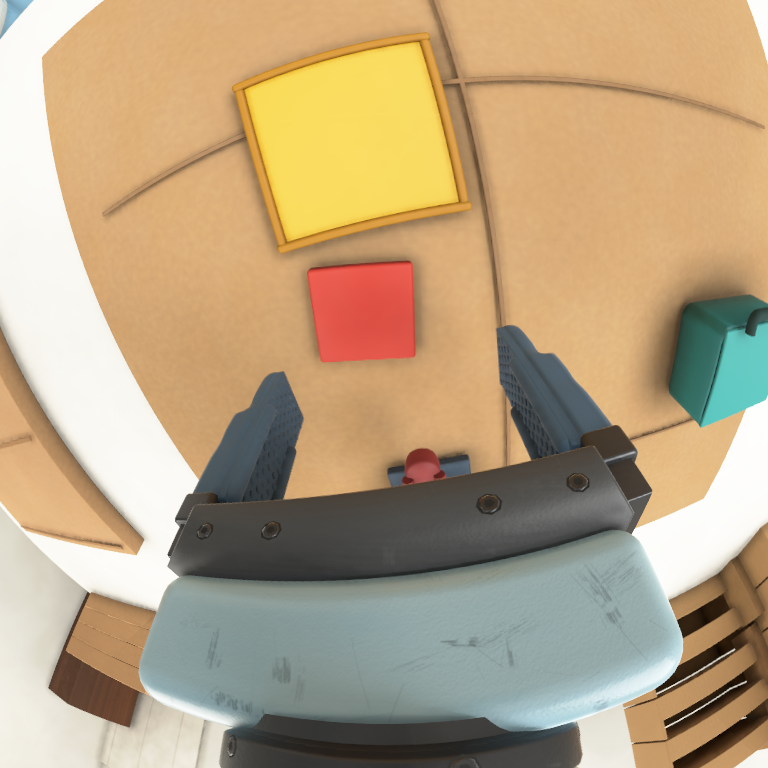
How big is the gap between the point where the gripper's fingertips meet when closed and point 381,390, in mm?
62

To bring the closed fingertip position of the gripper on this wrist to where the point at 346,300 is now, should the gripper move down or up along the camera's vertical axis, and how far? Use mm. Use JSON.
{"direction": "up", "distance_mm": 40}

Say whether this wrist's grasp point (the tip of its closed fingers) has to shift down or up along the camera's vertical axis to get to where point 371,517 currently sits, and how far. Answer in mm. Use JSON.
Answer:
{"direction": "down", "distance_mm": 29}

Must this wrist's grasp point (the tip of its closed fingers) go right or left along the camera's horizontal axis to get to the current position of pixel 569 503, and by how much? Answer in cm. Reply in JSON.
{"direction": "right", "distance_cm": 2.9}

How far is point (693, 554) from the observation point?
0.404 meters

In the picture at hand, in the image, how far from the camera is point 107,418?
0.240m

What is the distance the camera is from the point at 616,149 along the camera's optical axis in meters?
0.131

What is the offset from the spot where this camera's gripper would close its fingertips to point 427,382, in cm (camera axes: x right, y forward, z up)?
(2.3, 5.8, -0.3)

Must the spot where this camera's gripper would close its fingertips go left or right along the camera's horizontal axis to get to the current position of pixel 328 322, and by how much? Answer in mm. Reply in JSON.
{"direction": "left", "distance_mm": 34}

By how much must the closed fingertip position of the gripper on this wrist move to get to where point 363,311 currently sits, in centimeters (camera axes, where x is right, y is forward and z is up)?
(-1.5, 2.7, 3.5)

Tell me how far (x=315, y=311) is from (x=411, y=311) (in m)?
0.051

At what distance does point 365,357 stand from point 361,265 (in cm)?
5.2

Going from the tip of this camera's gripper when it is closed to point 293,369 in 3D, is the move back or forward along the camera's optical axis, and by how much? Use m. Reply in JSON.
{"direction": "forward", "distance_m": 0.055}

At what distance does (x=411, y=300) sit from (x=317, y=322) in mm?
52

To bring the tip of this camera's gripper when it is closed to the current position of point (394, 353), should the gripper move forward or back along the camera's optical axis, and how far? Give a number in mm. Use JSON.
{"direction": "forward", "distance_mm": 39}

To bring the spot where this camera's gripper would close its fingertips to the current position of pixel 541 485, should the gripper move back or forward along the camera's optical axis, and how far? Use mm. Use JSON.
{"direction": "back", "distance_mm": 95}

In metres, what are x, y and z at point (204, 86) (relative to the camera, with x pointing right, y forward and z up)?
(-0.096, 0.117, 0.159)

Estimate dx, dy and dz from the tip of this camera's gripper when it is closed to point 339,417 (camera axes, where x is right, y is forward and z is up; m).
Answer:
(-0.034, 0.073, -0.026)

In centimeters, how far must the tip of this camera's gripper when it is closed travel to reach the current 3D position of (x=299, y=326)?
7.2

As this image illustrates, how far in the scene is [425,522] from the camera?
0.191ft
